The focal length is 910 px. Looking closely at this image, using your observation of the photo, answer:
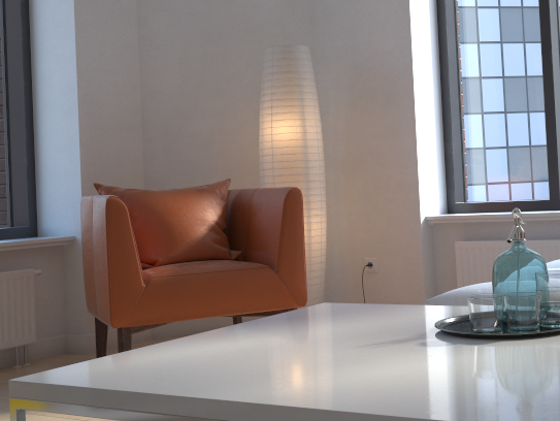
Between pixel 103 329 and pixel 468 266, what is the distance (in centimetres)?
189

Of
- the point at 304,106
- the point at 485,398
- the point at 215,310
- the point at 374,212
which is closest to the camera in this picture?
the point at 485,398

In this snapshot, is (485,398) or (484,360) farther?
(484,360)

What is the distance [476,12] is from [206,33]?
156 centimetres

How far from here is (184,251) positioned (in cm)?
418

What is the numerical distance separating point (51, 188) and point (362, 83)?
1.77 metres

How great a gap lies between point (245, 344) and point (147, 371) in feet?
1.00

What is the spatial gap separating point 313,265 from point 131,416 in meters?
3.23

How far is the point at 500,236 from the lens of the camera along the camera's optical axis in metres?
4.85

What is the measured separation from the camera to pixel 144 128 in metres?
5.18

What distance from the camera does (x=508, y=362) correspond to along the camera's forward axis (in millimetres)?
1644

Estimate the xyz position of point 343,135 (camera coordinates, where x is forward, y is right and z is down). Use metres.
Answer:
(5.22, 0.37, -0.43)

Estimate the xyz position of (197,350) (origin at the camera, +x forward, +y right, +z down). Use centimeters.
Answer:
(201, -17, 30)

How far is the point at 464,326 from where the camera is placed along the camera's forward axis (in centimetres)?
207

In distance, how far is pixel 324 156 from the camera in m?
5.31

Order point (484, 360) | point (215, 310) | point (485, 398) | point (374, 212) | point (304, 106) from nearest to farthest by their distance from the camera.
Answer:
point (485, 398)
point (484, 360)
point (215, 310)
point (304, 106)
point (374, 212)

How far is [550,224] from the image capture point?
4679mm

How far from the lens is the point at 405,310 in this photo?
243 centimetres

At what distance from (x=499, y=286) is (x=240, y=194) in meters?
2.65

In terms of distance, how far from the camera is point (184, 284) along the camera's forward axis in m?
3.91

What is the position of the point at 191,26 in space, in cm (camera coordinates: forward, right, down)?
(521, -50, -104)

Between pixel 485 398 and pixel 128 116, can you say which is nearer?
pixel 485 398

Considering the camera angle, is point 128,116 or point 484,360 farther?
point 128,116
